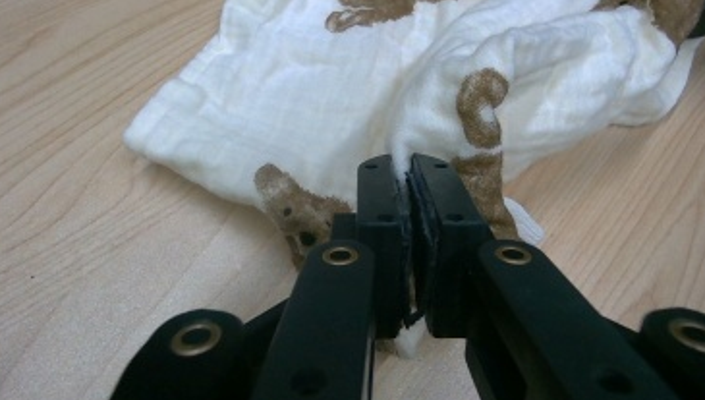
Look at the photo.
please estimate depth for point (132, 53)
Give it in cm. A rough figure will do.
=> 17 cm
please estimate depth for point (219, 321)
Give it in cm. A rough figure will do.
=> 7 cm
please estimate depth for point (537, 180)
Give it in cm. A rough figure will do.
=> 16 cm
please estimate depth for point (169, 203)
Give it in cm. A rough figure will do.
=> 14 cm
